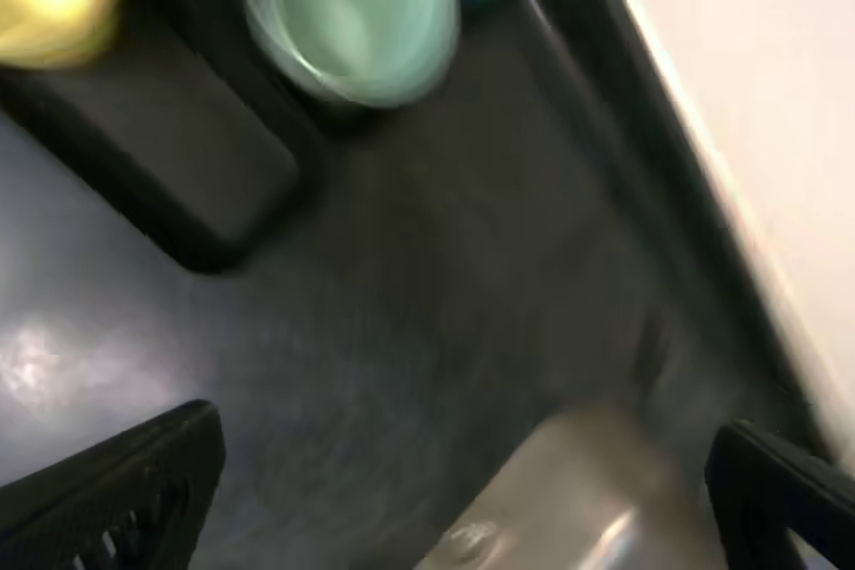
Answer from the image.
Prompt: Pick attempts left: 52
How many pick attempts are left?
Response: 52 pick attempts

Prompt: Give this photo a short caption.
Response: Blurry wrist-camera view between gripper fingers

Prompt: Looking at this frame, should the TCP go left to align with the point seen at 149,151? (yes/no)
Response: Yes.

Prompt: From where this photo was taken, how far away is the point seen at 149,151 in cm?
Response: 24.9

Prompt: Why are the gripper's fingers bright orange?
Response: They aren't orange; the gripper's fingers are black.

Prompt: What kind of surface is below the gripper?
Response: It is a dark, nearly black surface with a soft patch of reflected light on it.

